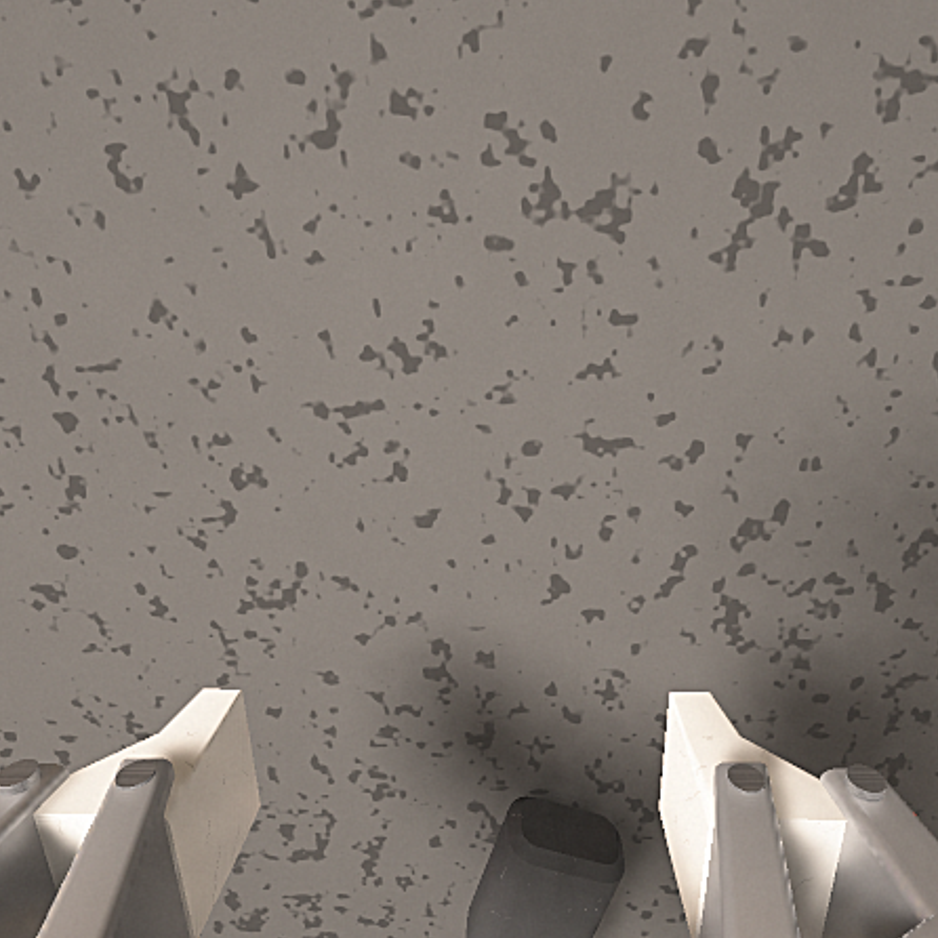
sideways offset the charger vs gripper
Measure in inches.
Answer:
Right by 0.6 inches.
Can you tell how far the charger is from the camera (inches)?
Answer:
6.3 inches.
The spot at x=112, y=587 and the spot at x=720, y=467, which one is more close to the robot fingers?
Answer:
The spot at x=720, y=467.
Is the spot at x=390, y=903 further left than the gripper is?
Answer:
Yes.
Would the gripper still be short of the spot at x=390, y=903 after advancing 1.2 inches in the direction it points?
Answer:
Yes.
